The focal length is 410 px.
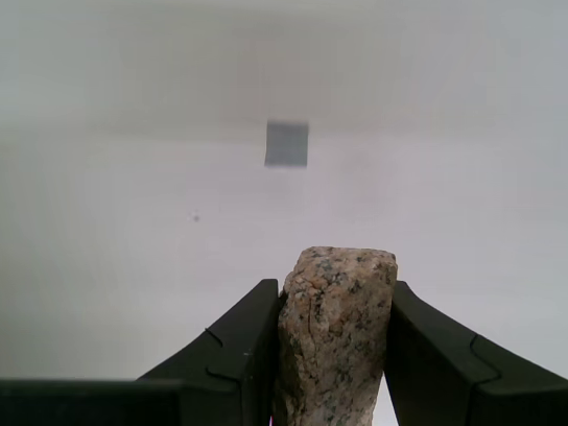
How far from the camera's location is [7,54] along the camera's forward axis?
0.974 feet

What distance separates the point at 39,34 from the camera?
0.301m

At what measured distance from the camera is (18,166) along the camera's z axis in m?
0.282

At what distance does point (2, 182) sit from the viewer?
280 millimetres

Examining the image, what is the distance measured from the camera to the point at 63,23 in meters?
0.303

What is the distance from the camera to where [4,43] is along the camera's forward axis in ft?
0.980

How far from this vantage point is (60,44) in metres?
0.300

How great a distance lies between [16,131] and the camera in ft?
0.938

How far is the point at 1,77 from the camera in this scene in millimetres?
293
